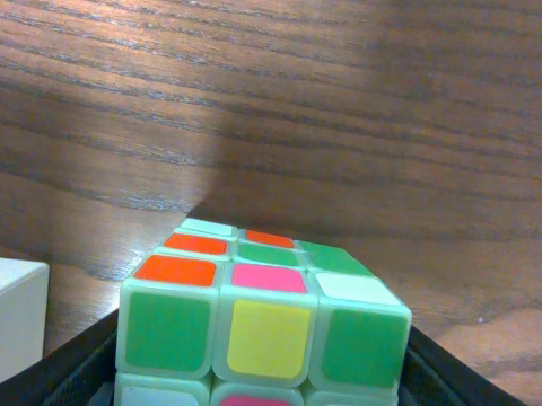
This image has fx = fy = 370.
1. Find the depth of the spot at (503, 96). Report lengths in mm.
124 mm
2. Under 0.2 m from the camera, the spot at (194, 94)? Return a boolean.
true
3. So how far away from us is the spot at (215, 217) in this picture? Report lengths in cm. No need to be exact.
12 cm
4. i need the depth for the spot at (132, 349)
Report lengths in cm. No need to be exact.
7 cm
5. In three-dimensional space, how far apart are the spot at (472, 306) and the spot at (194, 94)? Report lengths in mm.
120 mm
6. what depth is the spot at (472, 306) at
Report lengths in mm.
132 mm
